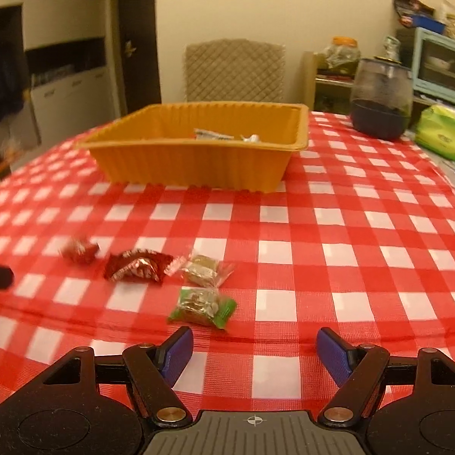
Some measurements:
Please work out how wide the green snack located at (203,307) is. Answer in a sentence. The green snack located at (203,307) measures 2.5 cm across.
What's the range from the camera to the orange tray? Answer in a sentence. From the lens, the orange tray is about 26.8 cm away.
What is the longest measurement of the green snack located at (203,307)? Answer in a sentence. The longest measurement of the green snack located at (203,307) is around 3.8 cm.
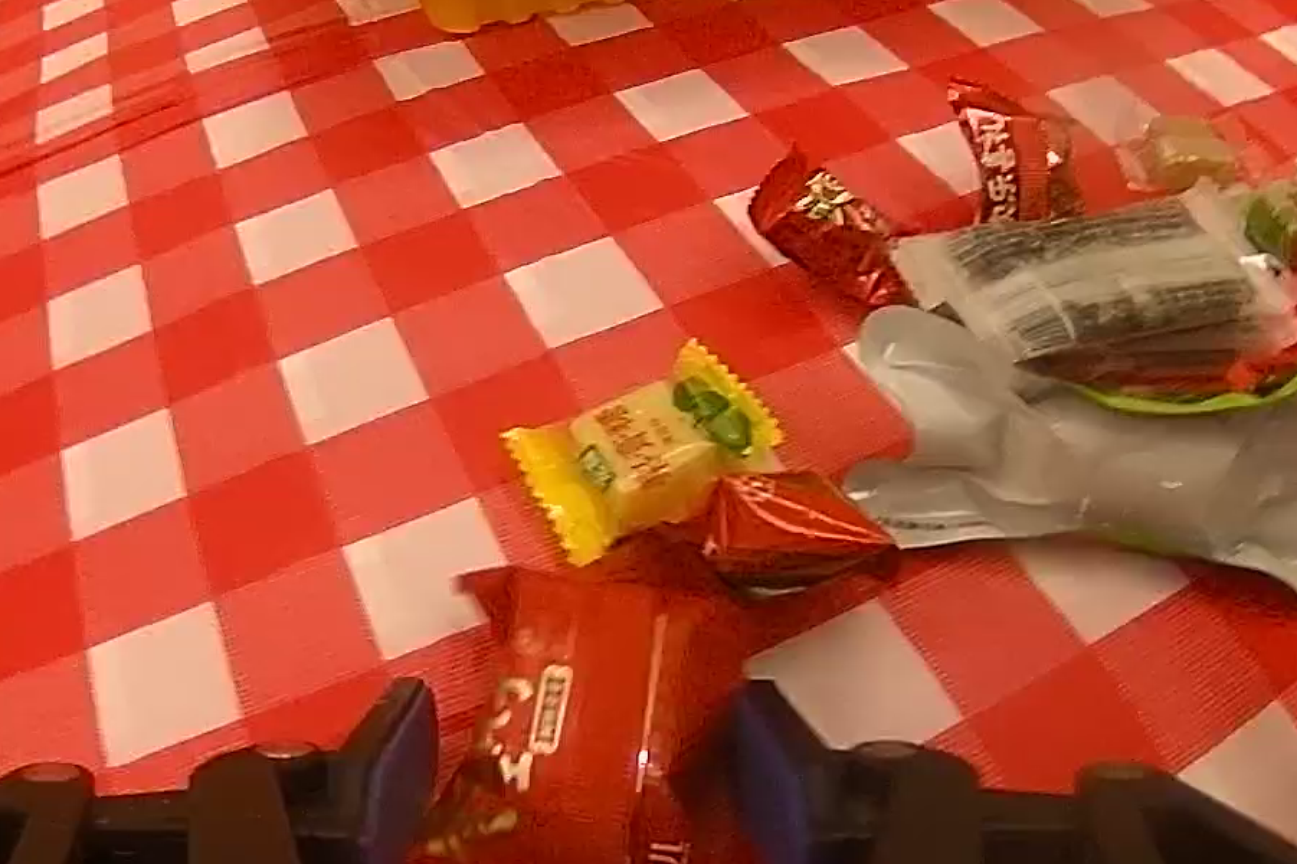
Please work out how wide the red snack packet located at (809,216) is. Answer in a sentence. The red snack packet located at (809,216) measures 2.0 cm across.
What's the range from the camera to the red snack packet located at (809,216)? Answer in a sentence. From the lens, the red snack packet located at (809,216) is about 22.0 cm away.
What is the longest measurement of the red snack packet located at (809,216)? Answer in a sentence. The longest measurement of the red snack packet located at (809,216) is around 3.8 cm.
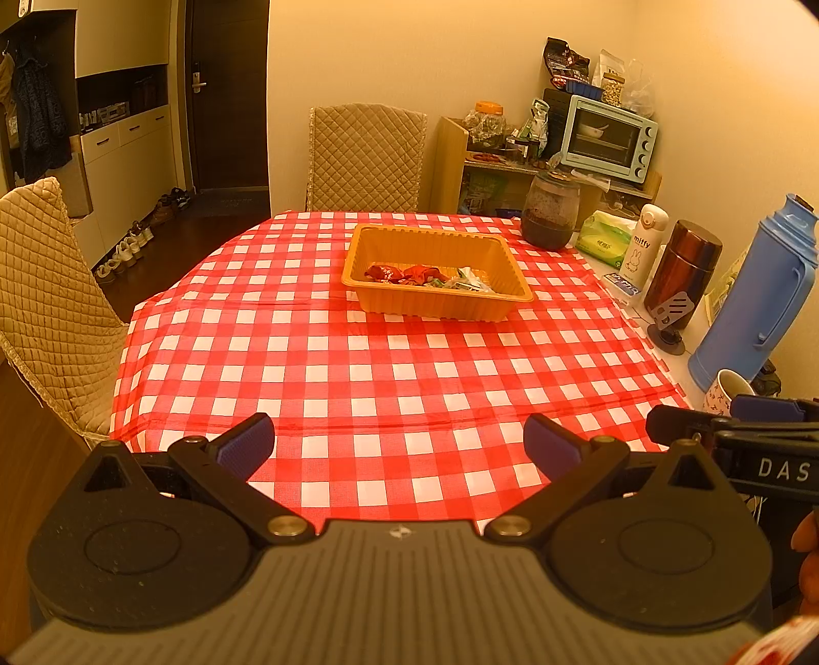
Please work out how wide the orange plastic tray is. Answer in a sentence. The orange plastic tray measures 27.6 cm across.
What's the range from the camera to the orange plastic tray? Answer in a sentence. From the lens, the orange plastic tray is about 69.1 cm away.
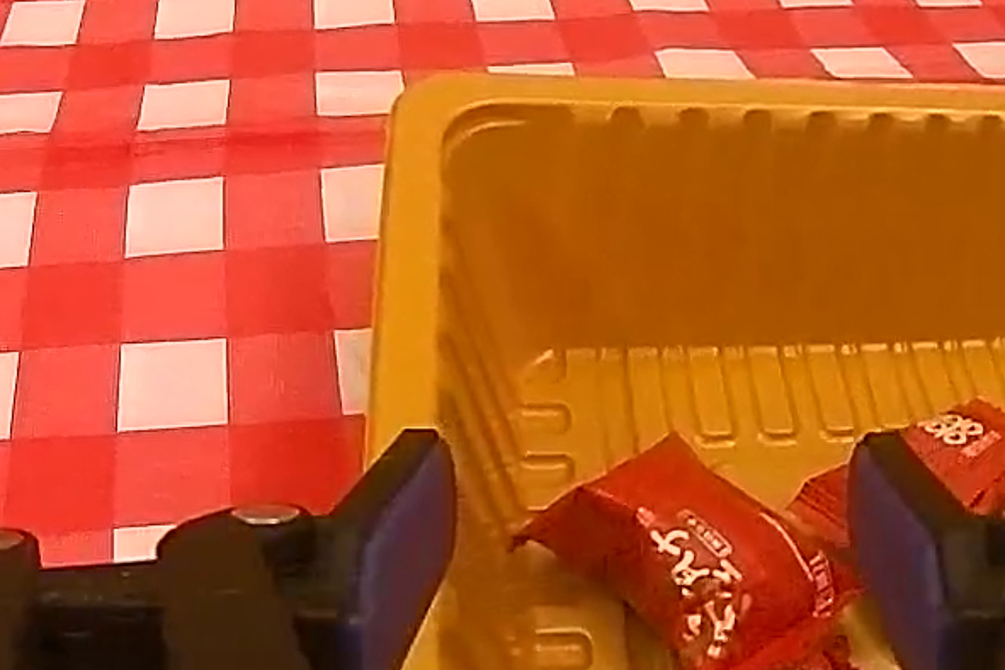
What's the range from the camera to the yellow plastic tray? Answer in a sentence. From the lens, the yellow plastic tray is about 31.7 cm away.
